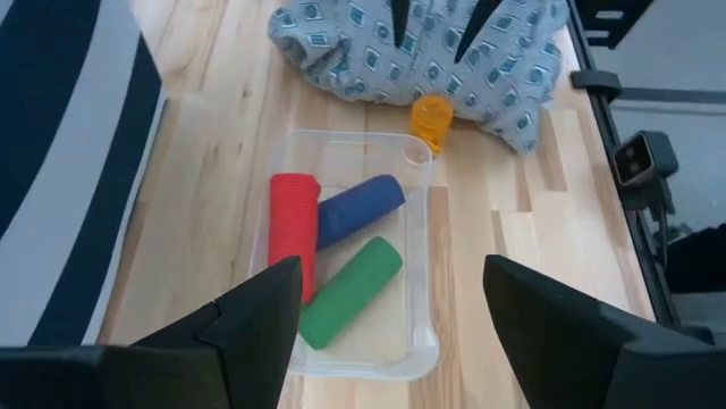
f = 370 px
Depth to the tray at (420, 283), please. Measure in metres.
Around 0.350 metres
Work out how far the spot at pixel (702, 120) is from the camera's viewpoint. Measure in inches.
Around 60.0 inches
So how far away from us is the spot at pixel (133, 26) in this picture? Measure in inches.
Around 13.6 inches
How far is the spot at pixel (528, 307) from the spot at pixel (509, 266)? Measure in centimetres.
Around 1.5 centimetres
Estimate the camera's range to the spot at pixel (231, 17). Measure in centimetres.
Around 50.2 centimetres
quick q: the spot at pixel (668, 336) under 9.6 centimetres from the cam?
Yes
